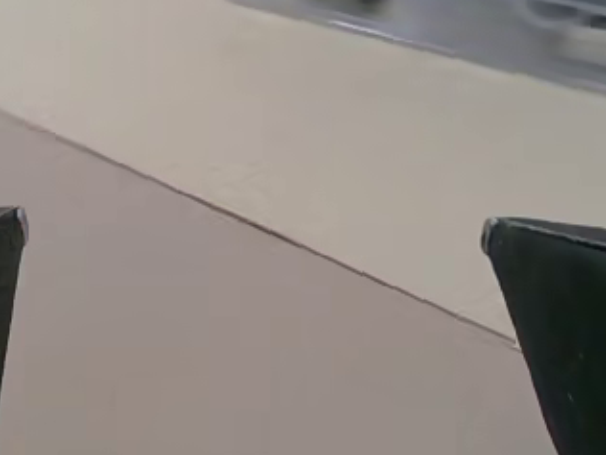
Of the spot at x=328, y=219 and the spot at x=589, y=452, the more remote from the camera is the spot at x=328, y=219.
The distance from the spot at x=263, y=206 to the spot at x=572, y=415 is 28.3 cm.
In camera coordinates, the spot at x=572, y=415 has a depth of 8.9 cm.
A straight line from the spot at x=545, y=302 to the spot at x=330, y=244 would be 25.2 cm long.
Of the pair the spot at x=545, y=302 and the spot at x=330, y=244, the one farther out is the spot at x=330, y=244.
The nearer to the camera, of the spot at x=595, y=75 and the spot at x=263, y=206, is the spot at x=263, y=206.
